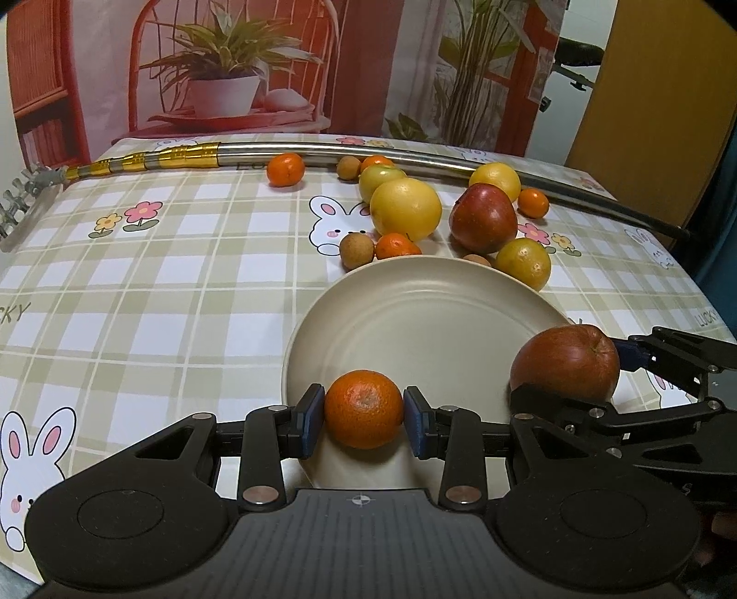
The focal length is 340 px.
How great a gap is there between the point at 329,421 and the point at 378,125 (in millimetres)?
693

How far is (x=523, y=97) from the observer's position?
640 millimetres

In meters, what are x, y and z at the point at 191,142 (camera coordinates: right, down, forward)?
(-0.251, -0.245, 0.414)

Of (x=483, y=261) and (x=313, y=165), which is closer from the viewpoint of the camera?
(x=483, y=261)

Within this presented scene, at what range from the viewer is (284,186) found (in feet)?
1.092

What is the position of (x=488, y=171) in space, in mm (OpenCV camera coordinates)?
(136, -150, 331)

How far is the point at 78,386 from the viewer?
0.154 meters

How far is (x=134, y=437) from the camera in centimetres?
14.5

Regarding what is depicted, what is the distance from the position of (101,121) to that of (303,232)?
0.626 metres

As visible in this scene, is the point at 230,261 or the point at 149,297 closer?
the point at 149,297

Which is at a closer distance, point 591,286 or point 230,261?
point 230,261

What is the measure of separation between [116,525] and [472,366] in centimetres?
19.8

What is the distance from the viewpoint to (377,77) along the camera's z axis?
1.907 ft

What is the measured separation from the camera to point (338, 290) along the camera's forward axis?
203 mm

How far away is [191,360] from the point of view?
0.185 m

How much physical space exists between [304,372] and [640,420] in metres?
0.159

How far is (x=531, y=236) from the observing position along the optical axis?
13.30 inches

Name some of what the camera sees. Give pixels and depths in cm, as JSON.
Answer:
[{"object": "small orange mandarin", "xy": [364, 408], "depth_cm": 13.5}, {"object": "red apple", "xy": [482, 219], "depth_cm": 26.0}, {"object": "beige plate", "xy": [423, 323], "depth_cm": 21.9}, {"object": "big yellow fruit", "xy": [405, 210], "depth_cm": 25.4}, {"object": "checked tablecloth", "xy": [161, 277], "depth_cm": 22.6}, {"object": "yellow-green fruit", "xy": [523, 263], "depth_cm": 23.5}]
